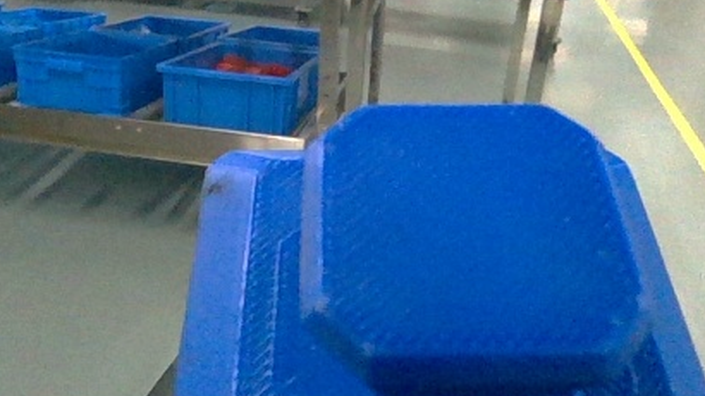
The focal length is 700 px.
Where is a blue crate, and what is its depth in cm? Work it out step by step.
Pixel: (208, 97)
Edges: (164, 76), (315, 93)
Span in pixels = sqrt((315 - 164)^2 + (93 - 76)^2) = 152 px
Real span: about 41.2 cm
Depth = focal length * real span / span in pixels = 700 * 41.2 / 152 = 189.7 cm
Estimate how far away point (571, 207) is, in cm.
6.3
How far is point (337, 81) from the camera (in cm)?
184.5
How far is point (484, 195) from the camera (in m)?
0.064
